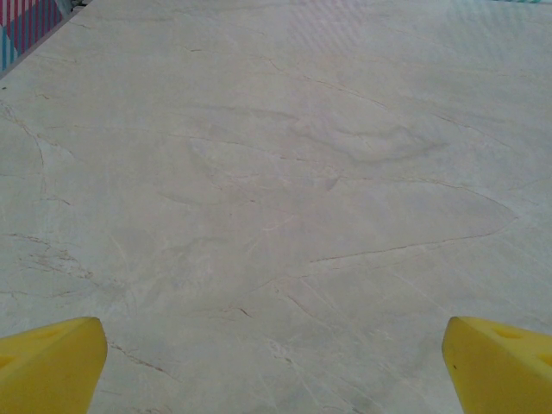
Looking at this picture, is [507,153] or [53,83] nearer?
[507,153]

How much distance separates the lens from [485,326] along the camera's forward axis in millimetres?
82

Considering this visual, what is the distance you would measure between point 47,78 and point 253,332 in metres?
0.251

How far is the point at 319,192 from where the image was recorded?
0.192 meters

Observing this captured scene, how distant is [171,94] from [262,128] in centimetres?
7.7

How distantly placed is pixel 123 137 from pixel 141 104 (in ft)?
0.113

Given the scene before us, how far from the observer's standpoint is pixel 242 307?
151 millimetres

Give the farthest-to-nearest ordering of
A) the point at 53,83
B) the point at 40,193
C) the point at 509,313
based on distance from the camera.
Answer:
1. the point at 53,83
2. the point at 40,193
3. the point at 509,313

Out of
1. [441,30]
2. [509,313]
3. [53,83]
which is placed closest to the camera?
[509,313]

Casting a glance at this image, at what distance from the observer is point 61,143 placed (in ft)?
0.702

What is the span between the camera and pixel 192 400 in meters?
0.129

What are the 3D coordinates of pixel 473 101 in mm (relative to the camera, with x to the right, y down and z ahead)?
(148, -78, 245)

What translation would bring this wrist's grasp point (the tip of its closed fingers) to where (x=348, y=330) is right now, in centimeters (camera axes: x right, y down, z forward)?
(3.3, 1.8, 5.2)

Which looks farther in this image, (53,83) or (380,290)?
(53,83)

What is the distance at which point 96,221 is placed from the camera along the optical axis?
0.585 ft

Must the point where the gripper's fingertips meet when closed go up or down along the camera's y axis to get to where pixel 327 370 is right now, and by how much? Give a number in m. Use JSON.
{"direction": "down", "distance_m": 0.030}

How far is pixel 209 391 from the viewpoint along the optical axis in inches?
5.15

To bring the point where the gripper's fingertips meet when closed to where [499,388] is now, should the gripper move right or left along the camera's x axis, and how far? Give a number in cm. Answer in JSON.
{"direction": "right", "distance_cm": 4.9}

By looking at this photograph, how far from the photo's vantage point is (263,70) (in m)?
0.266

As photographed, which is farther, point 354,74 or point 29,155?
point 354,74

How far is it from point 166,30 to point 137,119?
0.413 feet

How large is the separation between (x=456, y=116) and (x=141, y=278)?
0.741ft

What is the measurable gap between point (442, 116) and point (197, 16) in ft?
0.788

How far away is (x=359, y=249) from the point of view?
0.170 meters

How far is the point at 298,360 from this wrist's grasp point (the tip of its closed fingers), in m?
0.054

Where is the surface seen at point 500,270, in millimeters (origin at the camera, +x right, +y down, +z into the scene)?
(112, 30, 163)

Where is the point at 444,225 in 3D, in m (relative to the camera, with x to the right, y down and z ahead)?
(0.092, 0.009, 0.179)
